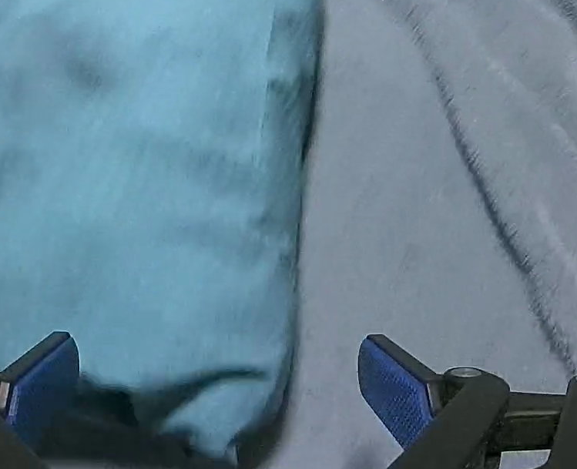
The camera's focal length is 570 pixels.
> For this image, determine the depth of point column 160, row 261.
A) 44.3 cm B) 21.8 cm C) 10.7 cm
B
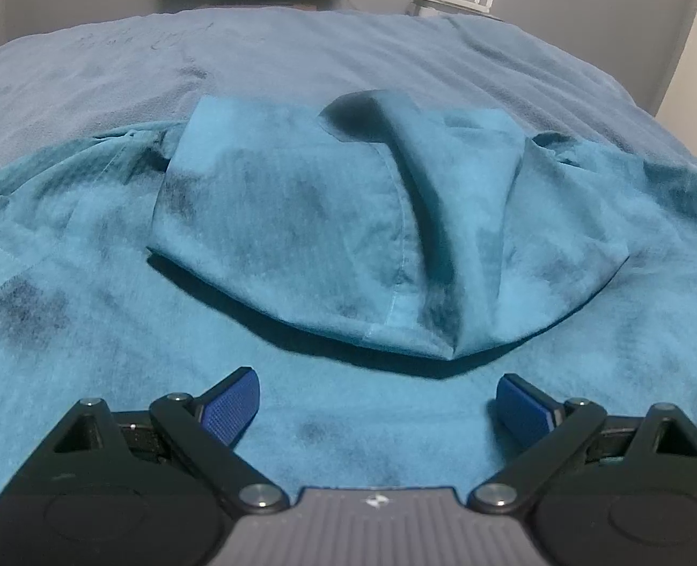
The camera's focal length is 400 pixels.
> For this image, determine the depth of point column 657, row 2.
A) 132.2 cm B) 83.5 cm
A
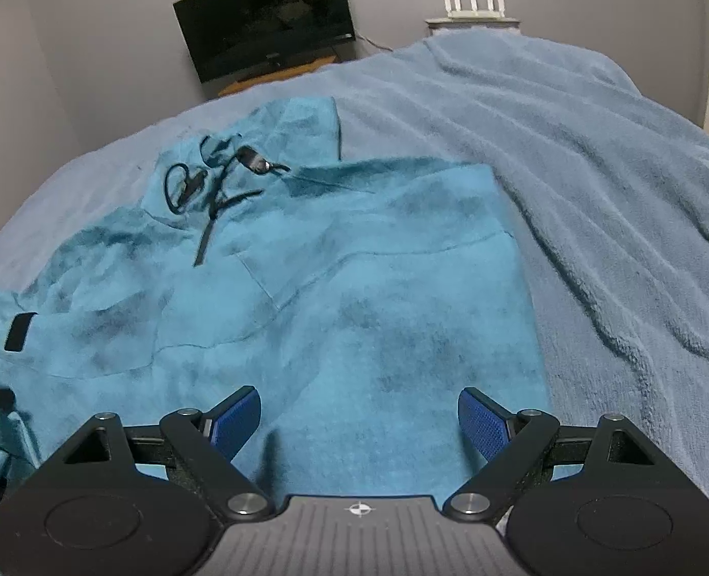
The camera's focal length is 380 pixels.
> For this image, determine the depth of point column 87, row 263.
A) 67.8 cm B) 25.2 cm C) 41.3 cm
C
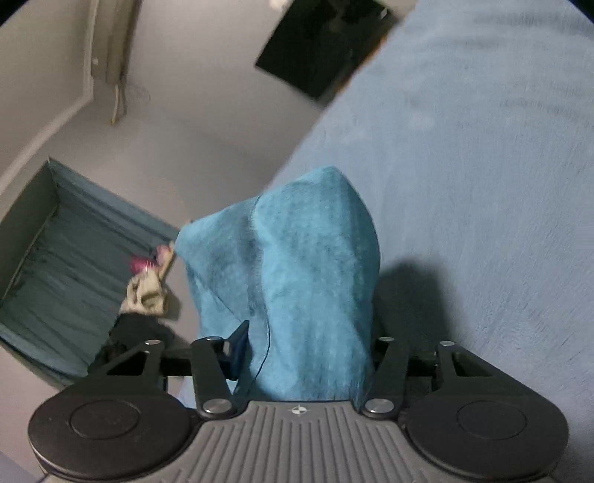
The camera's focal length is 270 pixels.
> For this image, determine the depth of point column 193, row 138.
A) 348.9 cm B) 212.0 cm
B
